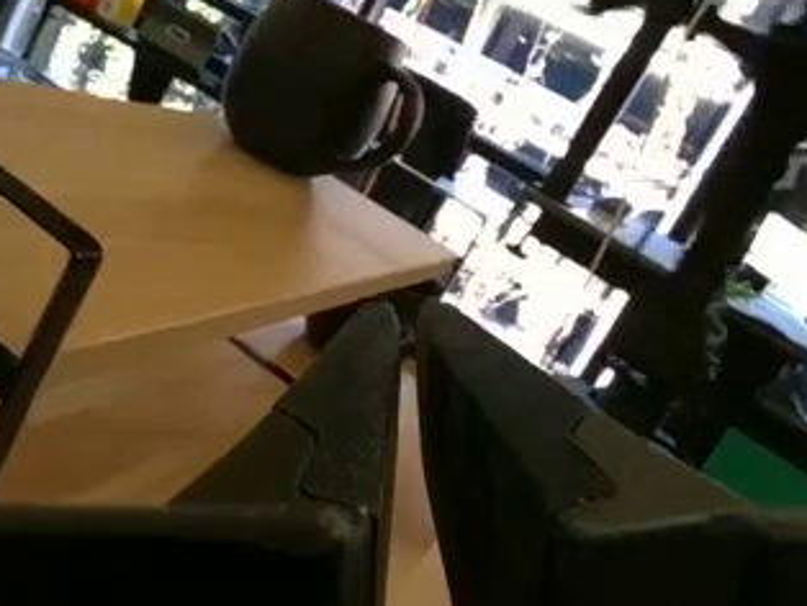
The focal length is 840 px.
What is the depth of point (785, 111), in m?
0.65
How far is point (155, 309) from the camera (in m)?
0.26
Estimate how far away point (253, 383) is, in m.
0.58
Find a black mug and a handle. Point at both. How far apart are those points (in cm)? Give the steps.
Black mug: at (319, 80), depth: about 49.8 cm
Handle: at (409, 101), depth: about 52.5 cm
Offset in the image plane: about 5.7 cm
Depth offset = 52.5 - 49.8 = 2.7 cm
Total distance = sqrt(offset in the image plane^2 + depth offset^2) = sqrt(5.7^2 + 2.7^2) = 6.3 cm
